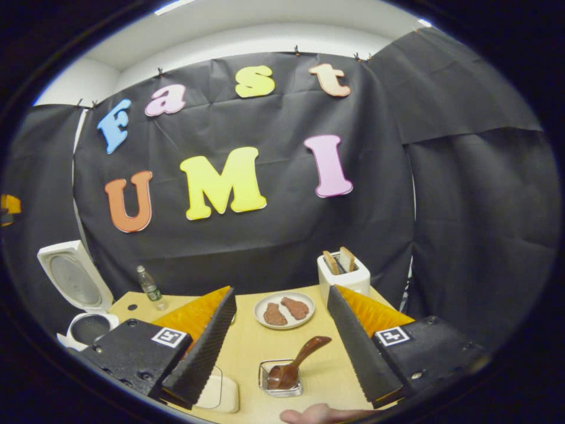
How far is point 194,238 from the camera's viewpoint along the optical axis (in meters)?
0.768

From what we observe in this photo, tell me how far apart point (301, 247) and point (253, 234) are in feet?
0.720

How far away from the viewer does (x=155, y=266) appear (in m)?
0.732

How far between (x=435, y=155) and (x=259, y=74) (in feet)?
3.364

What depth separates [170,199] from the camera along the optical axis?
755 millimetres

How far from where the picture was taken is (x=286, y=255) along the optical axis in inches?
31.56

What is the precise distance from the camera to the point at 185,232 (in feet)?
2.507

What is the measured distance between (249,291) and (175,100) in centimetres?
116.5

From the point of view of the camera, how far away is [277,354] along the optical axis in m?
0.354

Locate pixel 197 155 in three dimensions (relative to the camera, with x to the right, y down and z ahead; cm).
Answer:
(-39.1, -29.9, 77.1)

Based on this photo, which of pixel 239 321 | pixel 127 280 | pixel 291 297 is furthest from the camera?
pixel 127 280

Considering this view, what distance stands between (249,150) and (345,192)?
48.0 cm

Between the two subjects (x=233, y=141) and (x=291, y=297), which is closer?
(x=291, y=297)

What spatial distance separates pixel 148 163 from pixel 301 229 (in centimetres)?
82.8

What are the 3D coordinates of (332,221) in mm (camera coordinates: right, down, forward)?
(222, 49, 819)

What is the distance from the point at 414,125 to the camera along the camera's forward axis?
2.273 ft

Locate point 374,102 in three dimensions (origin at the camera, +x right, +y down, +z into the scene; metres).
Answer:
(0.525, -0.716, 0.810)

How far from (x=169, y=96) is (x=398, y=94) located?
4.180 feet

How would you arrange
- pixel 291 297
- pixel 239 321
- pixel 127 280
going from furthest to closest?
pixel 127 280 > pixel 291 297 > pixel 239 321

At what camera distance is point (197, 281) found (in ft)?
2.507

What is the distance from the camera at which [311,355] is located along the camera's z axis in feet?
1.087
